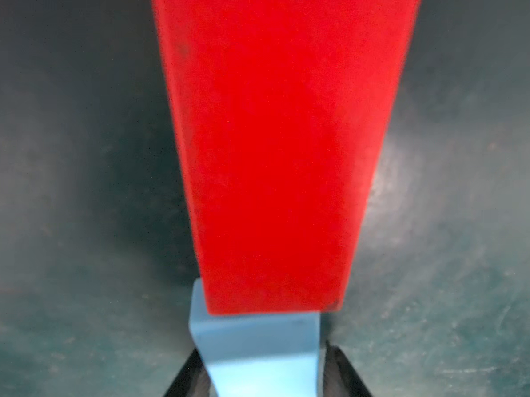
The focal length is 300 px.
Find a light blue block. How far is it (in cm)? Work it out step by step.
Position in the image: (259, 372)
Endpoints: (200, 354), (319, 358)
Apparent size = sqrt((319 - 200)**2 + (358 - 354)**2) = 119 px
Physical size ~ 3.1 cm
Distance from the camera = focal length * physical size / apparent size = 300 * 3.1 / 119 = 7.8 cm
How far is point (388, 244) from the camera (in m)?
0.070
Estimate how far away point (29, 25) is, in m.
0.042
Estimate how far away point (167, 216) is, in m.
0.062
